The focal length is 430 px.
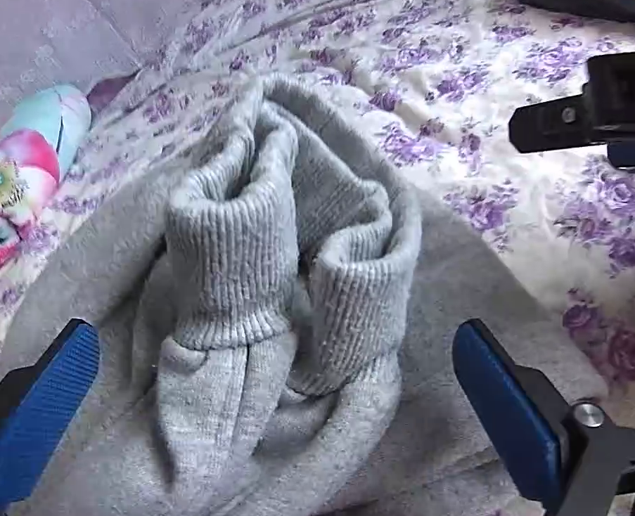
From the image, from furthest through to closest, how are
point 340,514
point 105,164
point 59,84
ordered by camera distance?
1. point 59,84
2. point 105,164
3. point 340,514

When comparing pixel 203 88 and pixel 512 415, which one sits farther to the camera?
pixel 203 88

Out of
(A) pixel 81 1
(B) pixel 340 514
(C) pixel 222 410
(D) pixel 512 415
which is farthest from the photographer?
(A) pixel 81 1

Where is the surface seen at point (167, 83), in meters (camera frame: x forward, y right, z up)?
(0.655, -0.252, 0.292)

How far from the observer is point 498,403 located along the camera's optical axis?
0.284 feet

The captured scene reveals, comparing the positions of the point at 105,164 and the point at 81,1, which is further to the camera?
the point at 81,1

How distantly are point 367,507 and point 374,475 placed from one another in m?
0.015

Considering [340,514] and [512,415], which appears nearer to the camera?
[512,415]

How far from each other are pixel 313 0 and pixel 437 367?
0.640m

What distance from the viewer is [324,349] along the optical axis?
0.115 metres

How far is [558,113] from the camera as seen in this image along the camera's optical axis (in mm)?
135

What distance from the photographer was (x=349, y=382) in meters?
0.119

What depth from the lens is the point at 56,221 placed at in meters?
0.462

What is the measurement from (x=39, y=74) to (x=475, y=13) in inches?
31.11

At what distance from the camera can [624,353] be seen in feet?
0.428

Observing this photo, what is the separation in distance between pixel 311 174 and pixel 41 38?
826mm

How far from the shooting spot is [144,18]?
680mm

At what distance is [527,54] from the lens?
0.312m

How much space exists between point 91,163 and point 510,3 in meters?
0.628

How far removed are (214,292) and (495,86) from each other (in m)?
0.289

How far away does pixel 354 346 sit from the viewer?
116 millimetres

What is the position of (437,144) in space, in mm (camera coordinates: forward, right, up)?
(282, 83, 76)

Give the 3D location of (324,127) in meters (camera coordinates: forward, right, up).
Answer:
(0.152, 0.003, 0.047)
